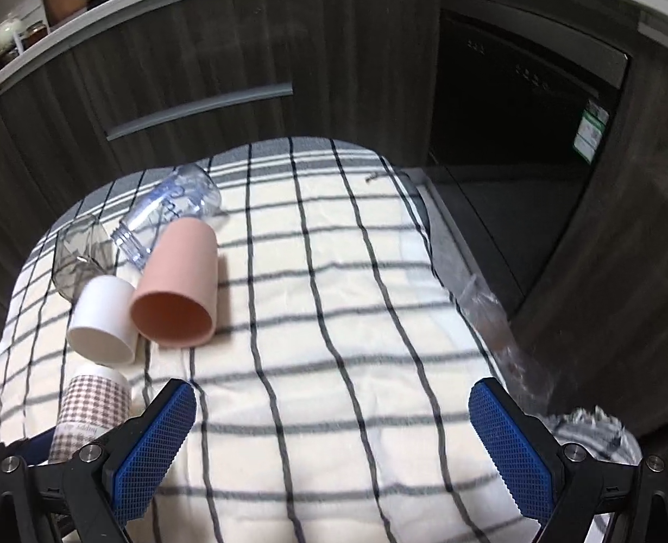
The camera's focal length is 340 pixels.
Operator: From the camera, how far is point x=558, y=500, in m?
Robot: approx. 0.049 m
Operator: What's the range from the camera to point x=578, y=212, in m?
Robot: approx. 0.404 m
Operator: Calculate the distance from point x=242, y=285 to point x=145, y=100. Give it in m.
Robot: approx. 0.807 m
